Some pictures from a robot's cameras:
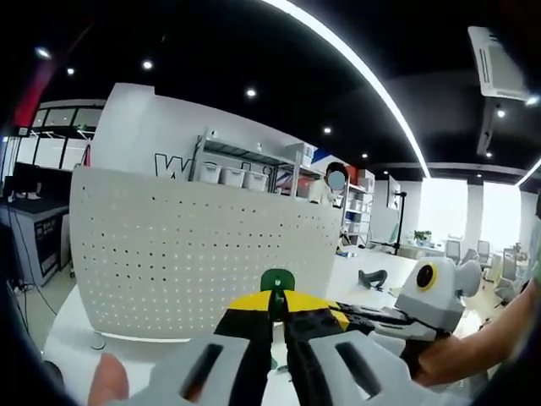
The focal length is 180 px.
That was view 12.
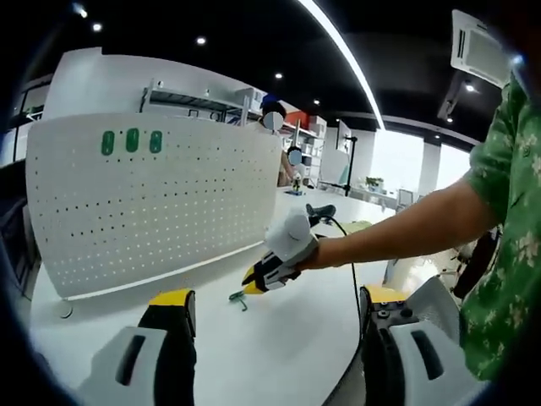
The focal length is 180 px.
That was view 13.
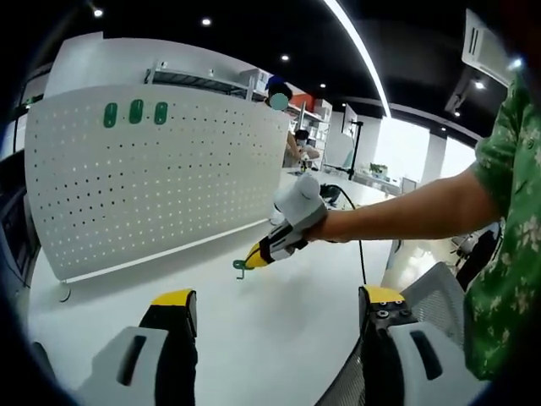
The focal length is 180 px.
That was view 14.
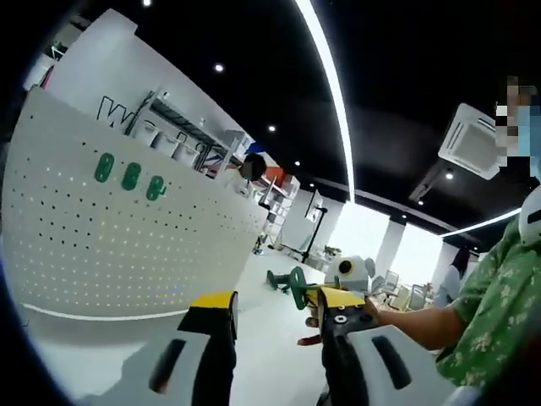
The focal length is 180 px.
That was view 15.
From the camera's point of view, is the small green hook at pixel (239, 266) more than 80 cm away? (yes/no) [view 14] No
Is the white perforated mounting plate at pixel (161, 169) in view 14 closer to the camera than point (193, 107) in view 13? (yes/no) Yes
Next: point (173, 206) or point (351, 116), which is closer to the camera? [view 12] point (173, 206)
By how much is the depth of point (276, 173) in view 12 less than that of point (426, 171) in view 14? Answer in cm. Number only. 56.4
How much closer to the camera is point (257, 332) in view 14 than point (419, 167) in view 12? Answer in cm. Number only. 372.1
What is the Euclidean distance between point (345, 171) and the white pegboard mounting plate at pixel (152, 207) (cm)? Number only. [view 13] 211.5
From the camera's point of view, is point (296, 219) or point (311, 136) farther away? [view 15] point (296, 219)
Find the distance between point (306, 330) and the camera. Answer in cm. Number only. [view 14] 25.2
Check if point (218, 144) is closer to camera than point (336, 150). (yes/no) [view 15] Yes
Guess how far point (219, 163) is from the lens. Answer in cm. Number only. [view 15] 309.6
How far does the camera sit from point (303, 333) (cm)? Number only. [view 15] 53.7
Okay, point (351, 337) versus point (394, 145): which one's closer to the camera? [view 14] point (351, 337)
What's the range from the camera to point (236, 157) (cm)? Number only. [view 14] 43.4
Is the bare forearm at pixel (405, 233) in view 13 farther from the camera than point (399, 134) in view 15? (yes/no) No
